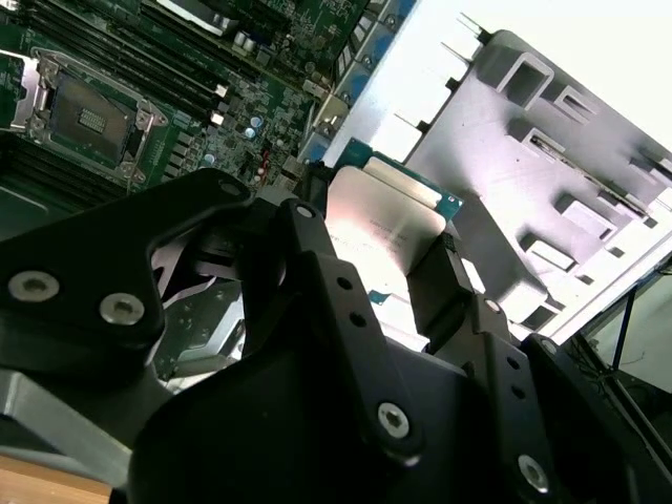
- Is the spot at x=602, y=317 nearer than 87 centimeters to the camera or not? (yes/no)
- No
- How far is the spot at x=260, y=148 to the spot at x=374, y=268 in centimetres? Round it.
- ~22 centimeters
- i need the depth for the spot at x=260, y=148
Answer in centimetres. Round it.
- ~34 centimeters
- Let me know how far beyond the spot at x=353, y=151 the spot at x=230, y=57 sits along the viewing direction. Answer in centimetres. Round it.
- ~15 centimeters
